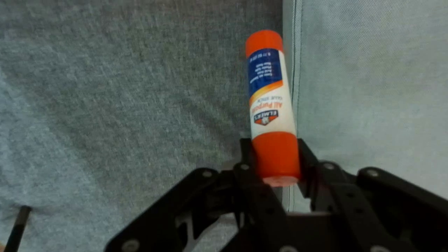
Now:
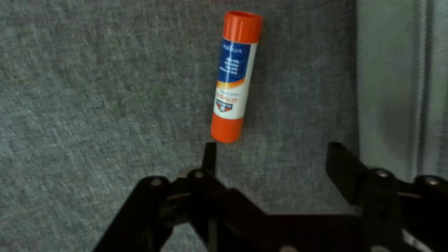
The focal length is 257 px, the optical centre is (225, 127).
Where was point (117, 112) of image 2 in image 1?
[138, 59]
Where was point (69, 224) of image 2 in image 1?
[109, 122]
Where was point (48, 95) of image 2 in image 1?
[97, 47]
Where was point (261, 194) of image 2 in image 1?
[226, 111]
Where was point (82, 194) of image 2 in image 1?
[117, 105]
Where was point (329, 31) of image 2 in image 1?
[269, 17]
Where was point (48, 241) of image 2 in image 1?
[97, 131]
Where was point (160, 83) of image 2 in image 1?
[165, 44]
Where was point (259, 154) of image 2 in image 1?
[225, 88]
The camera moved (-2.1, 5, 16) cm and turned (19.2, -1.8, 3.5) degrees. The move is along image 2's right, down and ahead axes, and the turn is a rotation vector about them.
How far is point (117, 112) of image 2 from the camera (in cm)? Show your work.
In image 1: (138, 59)
Lens distortion: small
With the camera's turn undone = (138, 59) rotated by (-19.2, 1.8, -3.5) degrees = (148, 152)
Parallax in y = 152 - 112 = 40 px
Pixels from centre = 152 - 127 = 25 px
Depth = (focal length * move down - pixels from centre * move ahead) / parallax = (257 * 5 - 25 * 16) / 40 = (1285 - 400) / 40 = 885 / 40 = 22.1 cm
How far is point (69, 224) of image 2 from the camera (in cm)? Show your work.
In image 1: (109, 122)
Lens distortion: small
With the camera's turn undone = (109, 122) rotated by (-19.2, 1.8, -3.5) degrees = (115, 218)
Parallax in x = 115 - 69 = 46 px
Pixels from centre = 115 - 225 = -110 px
Depth = (focal length * move right - pixels from centre * move ahead) / parallax = (257 * (-2.1) - (-110) * 16) / 46 = (-539.7 - (-1760)) / 46 = 1220.3 / 46 = 26.5 cm
